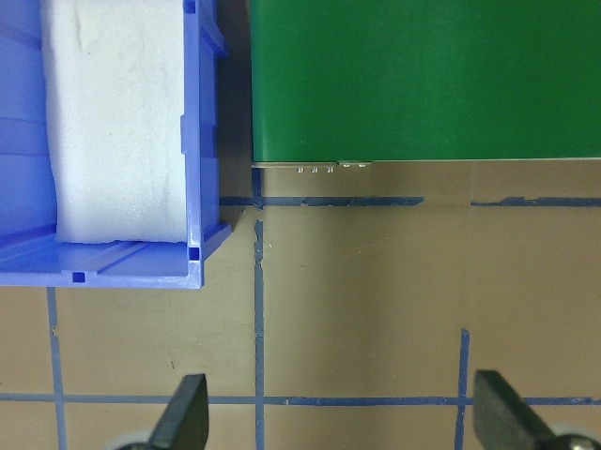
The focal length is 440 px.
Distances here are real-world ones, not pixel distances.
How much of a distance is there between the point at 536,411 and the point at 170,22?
598 mm

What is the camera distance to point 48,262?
390 millimetres

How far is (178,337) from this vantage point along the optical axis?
50.8 cm

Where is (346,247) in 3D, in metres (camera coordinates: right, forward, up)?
(0.050, 0.492, -0.024)

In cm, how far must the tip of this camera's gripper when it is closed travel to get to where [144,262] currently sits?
28.6

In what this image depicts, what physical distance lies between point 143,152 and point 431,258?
0.333m

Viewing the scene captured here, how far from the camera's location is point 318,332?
50.6cm

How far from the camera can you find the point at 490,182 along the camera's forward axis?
482 millimetres

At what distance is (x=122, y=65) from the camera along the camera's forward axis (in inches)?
17.17

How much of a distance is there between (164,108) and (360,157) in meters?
0.205

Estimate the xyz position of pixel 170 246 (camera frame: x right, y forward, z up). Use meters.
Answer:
(-0.140, 0.459, -0.020)

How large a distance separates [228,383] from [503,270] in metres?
0.345

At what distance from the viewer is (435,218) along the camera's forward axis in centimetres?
48.8

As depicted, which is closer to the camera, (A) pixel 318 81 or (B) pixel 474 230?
(A) pixel 318 81

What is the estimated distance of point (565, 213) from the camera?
1.597 ft

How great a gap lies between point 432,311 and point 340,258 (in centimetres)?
12.4

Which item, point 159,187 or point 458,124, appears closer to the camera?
point 458,124

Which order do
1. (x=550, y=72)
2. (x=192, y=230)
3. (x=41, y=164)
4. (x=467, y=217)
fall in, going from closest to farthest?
1. (x=192, y=230)
2. (x=550, y=72)
3. (x=41, y=164)
4. (x=467, y=217)

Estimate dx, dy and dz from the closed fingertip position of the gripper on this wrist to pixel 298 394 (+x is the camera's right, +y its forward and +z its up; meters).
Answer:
(-0.018, 0.357, -0.142)

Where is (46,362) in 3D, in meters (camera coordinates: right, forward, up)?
(-0.303, 0.513, -0.161)

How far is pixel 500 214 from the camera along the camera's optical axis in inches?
19.17

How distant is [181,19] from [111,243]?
0.240 metres

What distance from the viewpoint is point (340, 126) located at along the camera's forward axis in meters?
0.403

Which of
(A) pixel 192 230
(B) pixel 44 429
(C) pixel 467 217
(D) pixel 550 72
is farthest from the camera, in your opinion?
(B) pixel 44 429

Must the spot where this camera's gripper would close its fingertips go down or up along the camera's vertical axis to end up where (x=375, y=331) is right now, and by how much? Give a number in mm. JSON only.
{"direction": "down", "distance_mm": 64}

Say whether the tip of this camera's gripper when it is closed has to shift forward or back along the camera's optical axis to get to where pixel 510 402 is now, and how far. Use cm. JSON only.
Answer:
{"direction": "back", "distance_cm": 4.0}

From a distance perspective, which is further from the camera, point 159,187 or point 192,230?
point 159,187
